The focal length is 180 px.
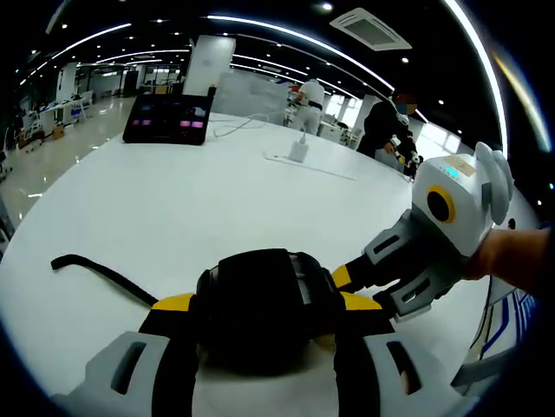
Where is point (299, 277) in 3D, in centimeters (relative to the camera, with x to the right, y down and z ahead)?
(1.3, 3.3, 8.8)

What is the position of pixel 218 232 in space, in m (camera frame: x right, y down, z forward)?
(-0.065, 0.025, 0.213)

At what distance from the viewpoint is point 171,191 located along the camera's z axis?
0.810 ft

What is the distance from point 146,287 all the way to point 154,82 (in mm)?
5861

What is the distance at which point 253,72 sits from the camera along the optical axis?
509.0cm

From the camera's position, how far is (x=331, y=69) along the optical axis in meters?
4.265

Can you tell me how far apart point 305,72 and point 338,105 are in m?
1.682

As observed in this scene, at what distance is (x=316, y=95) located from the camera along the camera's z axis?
7.709 ft

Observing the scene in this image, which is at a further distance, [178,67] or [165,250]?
[178,67]

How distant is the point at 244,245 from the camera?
0.682ft

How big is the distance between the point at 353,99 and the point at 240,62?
13.687 ft

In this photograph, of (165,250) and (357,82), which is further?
(357,82)

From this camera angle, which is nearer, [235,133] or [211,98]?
[211,98]

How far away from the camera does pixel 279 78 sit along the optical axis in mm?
5276

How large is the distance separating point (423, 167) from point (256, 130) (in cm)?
70.0

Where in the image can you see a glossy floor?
(53, 148)

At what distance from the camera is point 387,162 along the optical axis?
126.9 centimetres

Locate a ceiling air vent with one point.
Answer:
(375, 29)

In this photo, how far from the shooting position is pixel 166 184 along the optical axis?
0.845ft
